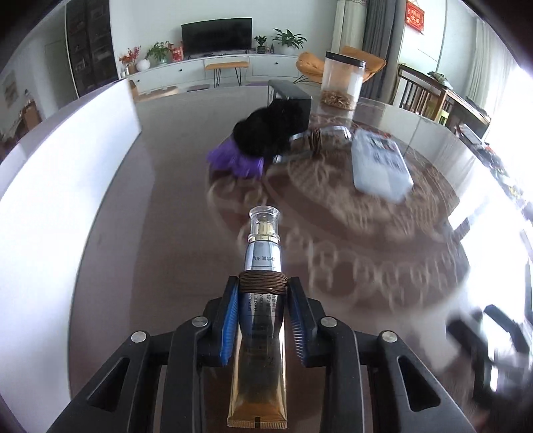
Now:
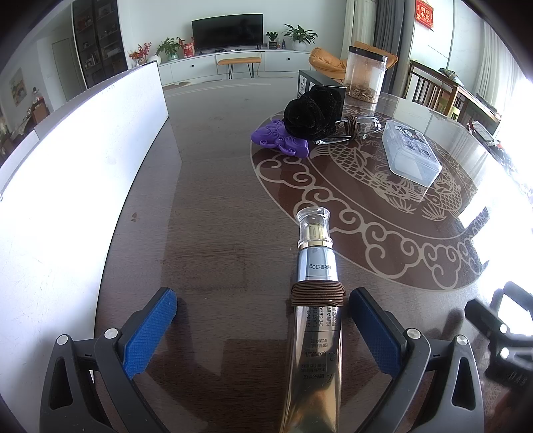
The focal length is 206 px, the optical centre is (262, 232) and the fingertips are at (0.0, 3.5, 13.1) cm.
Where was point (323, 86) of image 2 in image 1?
[284, 99]
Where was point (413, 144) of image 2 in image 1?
[381, 156]
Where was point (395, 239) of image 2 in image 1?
[348, 261]
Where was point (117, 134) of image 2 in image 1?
[84, 159]
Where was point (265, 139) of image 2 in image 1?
[219, 159]
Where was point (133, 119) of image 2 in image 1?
[100, 142]
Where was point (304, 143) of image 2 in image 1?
[260, 161]
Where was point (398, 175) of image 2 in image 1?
[362, 190]
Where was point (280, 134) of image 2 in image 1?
[234, 152]
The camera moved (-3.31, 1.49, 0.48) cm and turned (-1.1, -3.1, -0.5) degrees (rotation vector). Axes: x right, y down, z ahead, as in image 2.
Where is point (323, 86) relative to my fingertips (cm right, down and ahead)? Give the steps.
In image 1: (284, 99)
Lens distortion: too large to triangulate
Depth by eye: about 19.2 cm
Right of the camera: about 7.3 cm
Down from the camera: about -17.3 cm
Offset = (right, down, depth) - fingertips = (7.3, -17.3, 19.2) - (0.0, 3.5, 13.1) = (7.3, -20.8, 6.1) cm
Between the fingers? no
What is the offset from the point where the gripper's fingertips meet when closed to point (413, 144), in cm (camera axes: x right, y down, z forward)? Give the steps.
In image 1: (381, 156)
Lens distortion: too large to triangulate
Depth by eye: about 17.1 cm
Right of the camera: about 17.2 cm
Down from the camera: about -10.0 cm
Offset = (right, down, depth) - fingertips = (17.2, -10.0, 17.1) - (0.0, 3.5, 13.1) = (17.2, -13.5, 4.0) cm
Between the fingers? no
